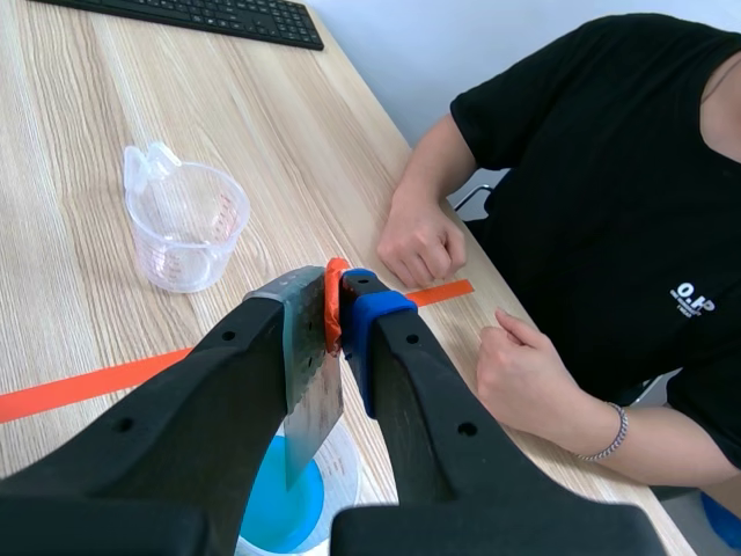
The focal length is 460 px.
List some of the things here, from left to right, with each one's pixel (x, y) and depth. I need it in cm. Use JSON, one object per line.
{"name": "orange tape strip", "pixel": [16, 404], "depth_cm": 30.9}
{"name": "clear plastic measuring cup", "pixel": [188, 219], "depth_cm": 42.5}
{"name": "clear cup with blue liquid", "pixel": [278, 519], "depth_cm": 31.8}
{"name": "clear plastic measuring cup", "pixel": [338, 461], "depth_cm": 31.6}
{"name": "silver chain bracelet", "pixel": [620, 438], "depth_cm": 44.7}

